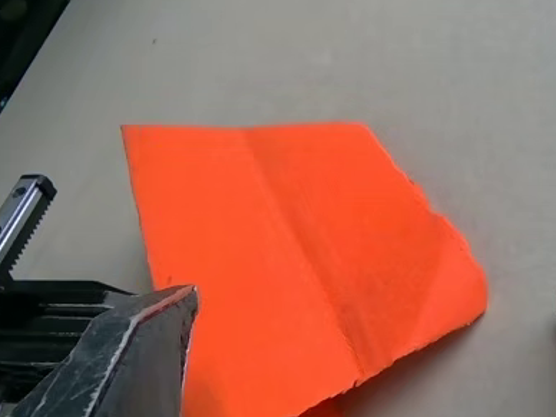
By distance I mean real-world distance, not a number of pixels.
Query: Determine the distance from the spot at pixel x=526, y=129 to the spot at pixel x=469, y=207. Tell me briefly.
Result: Around 24 millimeters, point to point.
Query: Locate the paper with one point.
Result: x=303, y=270
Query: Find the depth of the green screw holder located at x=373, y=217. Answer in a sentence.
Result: I don't see a green screw holder.
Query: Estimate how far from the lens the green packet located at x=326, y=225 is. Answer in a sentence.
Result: I don't see any green packet in this image.
